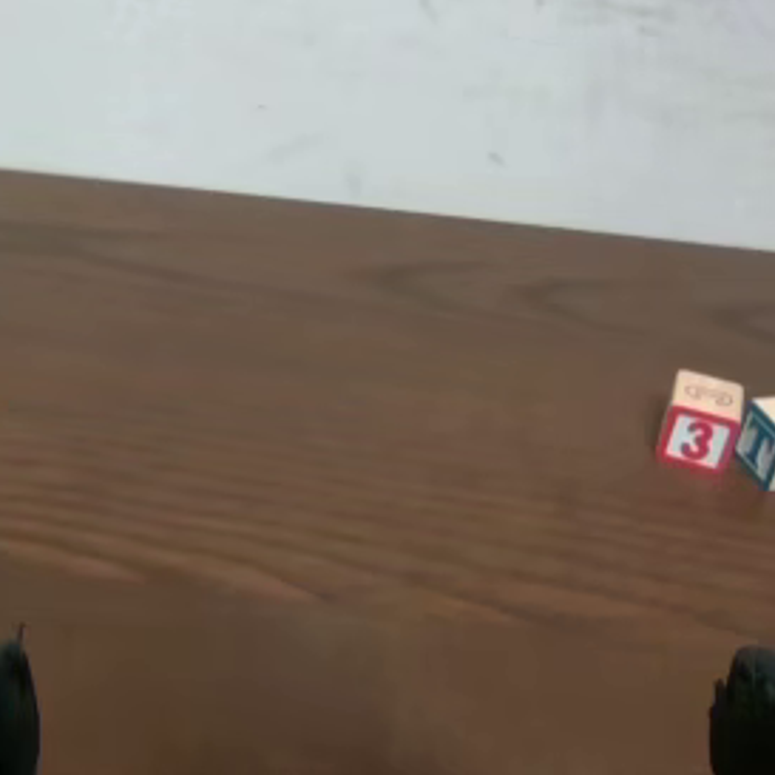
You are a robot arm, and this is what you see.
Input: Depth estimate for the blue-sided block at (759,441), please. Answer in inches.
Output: ~15.2 inches
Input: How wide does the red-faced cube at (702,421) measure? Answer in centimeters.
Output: ~2.8 centimeters
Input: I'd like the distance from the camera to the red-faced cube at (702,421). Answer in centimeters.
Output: ~38.6 centimeters
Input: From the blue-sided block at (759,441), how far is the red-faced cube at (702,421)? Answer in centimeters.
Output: ~2.6 centimeters
